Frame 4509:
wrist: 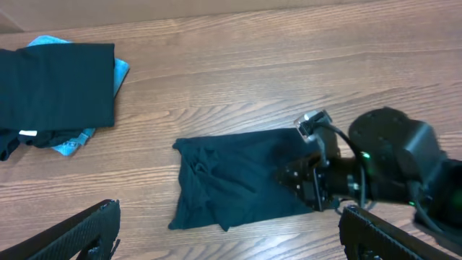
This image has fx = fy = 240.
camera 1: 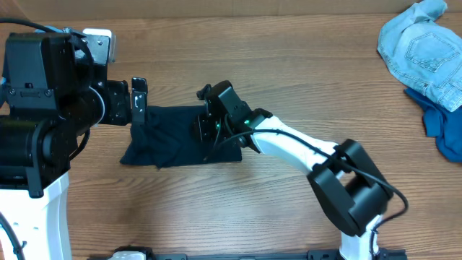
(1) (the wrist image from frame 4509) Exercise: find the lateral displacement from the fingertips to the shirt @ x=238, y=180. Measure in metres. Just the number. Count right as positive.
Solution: +0.013
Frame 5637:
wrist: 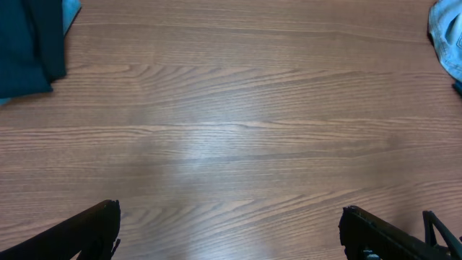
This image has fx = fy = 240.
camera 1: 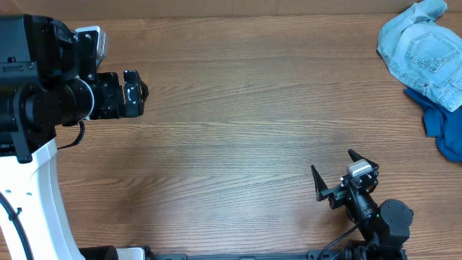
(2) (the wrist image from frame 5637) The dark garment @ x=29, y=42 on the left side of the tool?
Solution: Yes
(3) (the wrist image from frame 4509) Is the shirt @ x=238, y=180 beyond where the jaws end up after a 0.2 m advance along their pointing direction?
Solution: Yes
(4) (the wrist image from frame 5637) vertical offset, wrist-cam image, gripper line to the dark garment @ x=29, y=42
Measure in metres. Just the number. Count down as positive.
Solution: -0.035
